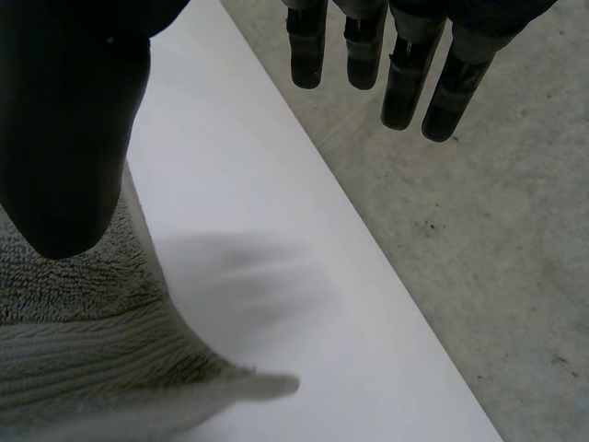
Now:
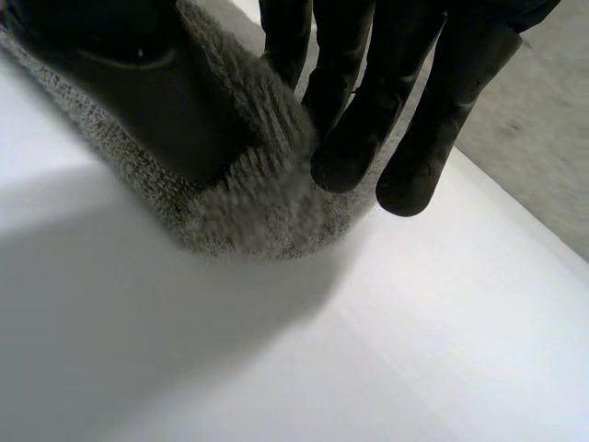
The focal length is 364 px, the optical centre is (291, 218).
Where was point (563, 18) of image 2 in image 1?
[494, 122]
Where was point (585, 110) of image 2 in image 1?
[503, 227]
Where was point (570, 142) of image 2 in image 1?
[483, 258]
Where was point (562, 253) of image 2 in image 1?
[435, 388]
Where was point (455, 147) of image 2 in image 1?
[365, 231]
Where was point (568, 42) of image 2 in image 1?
[496, 148]
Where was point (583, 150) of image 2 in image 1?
[496, 272]
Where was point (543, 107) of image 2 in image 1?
[462, 211]
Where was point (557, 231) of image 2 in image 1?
[455, 359]
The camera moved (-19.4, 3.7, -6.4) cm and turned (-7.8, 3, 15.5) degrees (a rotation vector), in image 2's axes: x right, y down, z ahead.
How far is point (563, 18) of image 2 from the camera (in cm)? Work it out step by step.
Match in image 1: (494, 122)
Lens distortion: small
Without the rotation = (494, 122) rotated by (7.8, -3, -15.5) degrees = (440, 20)
Shift in x = 440 - 563 = -123 px
Pixels from centre = 440 - 291 = 149 px
Depth = (focal length * move right - pixels from centre * move ahead) / shift = (364 * (-19.4) - 149 * (-6.4)) / (-123) = (-7061.6 - (-953.6)) / (-123) = -6108 / (-123) = 49.7 cm
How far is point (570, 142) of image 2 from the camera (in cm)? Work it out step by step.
Match in image 1: (483, 258)
Lens distortion: small
Without the rotation = (483, 258) rotated by (7.8, -3, -15.5) degrees = (457, 159)
Shift in x = 457 - 570 = -113 px
Pixels from centre = 457 - 291 = 166 px
Depth = (focal length * move right - pixels from centre * move ahead) / shift = (364 * (-19.4) - 166 * (-6.4)) / (-113) = (-7061.6 - (-1062.4)) / (-113) = -5999.2 / (-113) = 53.1 cm
